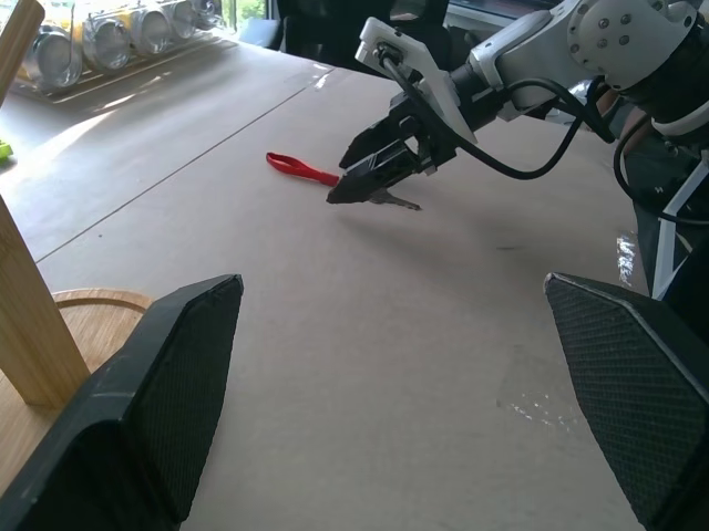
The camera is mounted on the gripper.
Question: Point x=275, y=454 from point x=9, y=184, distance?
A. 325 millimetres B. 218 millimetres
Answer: A.

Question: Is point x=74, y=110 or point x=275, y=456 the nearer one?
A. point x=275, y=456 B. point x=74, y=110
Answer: A.

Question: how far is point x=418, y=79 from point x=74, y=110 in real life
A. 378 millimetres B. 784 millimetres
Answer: A.

